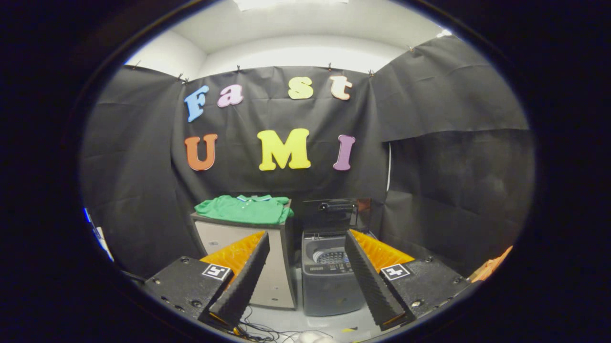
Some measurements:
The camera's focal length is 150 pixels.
What's the depth of the drum located at (x=331, y=257) in this frame? (in cm) Roughly is fine. Say it as you would aloud. Sixty-five centimetres.
Which is farther away in this picture, the spot at (x=276, y=146) or the box-like stand located at (x=274, y=267)? The spot at (x=276, y=146).
Where along the depth axis is the small dark top-loading washing machine located at (x=329, y=285), counting from the camera? (in cm) Roughly is fine. Say it as you would aloud. Forty-nine centimetres.
depth of the folded green garment located at (x=243, y=209)
(in cm) Roughly is fine. Say it as you would aloud. Fifty-four centimetres.
